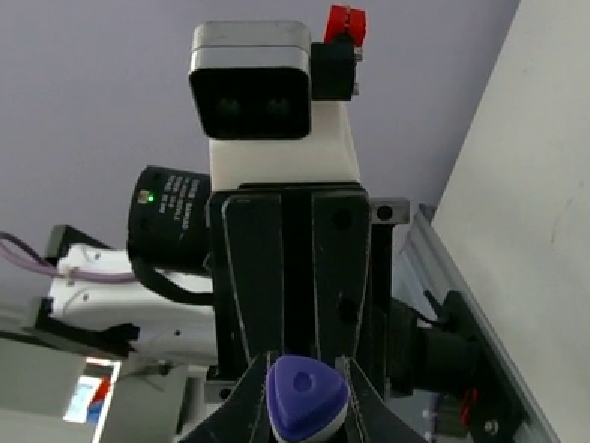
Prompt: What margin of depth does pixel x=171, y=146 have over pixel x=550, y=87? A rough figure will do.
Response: 0.20 metres

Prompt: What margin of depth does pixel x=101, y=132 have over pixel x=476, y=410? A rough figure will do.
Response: 0.21 metres

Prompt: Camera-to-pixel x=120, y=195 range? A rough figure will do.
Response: 0.80 metres

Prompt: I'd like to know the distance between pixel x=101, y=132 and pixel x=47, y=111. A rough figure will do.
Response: 0.07 metres

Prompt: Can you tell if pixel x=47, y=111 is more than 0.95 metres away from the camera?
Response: no

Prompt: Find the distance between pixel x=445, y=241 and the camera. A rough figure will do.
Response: 0.74 metres

